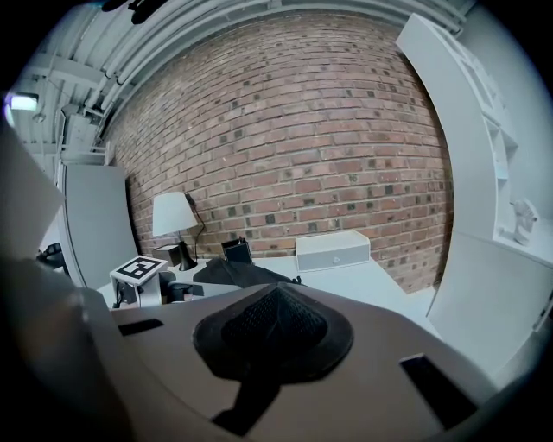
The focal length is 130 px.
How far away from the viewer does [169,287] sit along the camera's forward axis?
5.37 inches

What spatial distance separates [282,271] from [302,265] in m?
0.08

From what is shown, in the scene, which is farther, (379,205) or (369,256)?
(379,205)

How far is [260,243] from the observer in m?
0.60

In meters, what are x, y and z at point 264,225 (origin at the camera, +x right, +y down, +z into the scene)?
(-0.056, 0.027, 0.578)

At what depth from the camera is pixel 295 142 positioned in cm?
49.4

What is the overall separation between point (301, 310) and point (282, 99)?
28.23 inches

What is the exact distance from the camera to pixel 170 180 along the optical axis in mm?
634

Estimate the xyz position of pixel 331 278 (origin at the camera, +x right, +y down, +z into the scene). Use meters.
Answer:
(0.158, 0.172, 0.348)

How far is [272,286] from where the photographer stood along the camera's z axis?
0.327ft

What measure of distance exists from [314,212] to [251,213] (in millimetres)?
275

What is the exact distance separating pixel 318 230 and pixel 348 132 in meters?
0.44

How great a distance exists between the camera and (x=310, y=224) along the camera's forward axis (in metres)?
0.54

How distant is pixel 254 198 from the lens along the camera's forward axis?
56.5 centimetres

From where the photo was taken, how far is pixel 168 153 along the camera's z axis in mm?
608

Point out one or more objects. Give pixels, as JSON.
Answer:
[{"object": "bag", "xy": [238, 274]}]

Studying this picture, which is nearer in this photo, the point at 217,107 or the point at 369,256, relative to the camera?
the point at 369,256

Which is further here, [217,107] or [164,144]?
[164,144]
